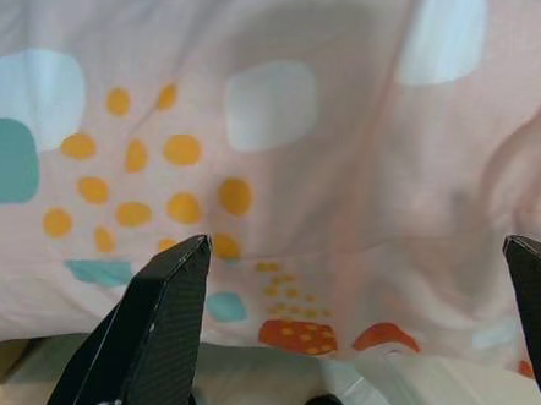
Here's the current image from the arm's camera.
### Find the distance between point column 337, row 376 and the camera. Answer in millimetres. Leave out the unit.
655

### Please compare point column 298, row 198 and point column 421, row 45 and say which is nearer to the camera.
point column 421, row 45

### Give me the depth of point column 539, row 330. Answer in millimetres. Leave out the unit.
92

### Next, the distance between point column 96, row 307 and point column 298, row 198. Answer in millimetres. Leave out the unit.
114

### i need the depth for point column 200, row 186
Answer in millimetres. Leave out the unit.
186

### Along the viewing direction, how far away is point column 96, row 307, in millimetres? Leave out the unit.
229

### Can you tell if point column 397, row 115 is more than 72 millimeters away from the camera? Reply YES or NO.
YES

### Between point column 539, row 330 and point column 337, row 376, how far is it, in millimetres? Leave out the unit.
602

